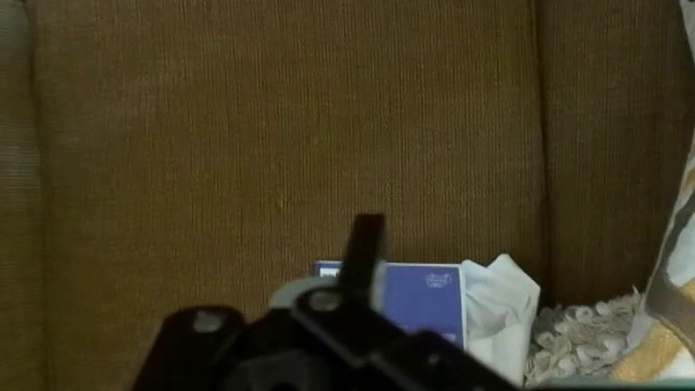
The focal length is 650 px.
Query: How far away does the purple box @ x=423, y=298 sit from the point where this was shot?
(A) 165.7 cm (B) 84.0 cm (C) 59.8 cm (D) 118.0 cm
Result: (C) 59.8 cm
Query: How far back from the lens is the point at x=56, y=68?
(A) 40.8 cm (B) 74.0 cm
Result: (B) 74.0 cm
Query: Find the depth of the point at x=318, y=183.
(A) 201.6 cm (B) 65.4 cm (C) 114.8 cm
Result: (B) 65.4 cm
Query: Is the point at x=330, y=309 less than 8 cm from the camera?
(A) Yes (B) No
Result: (B) No
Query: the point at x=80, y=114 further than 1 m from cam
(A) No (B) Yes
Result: (A) No
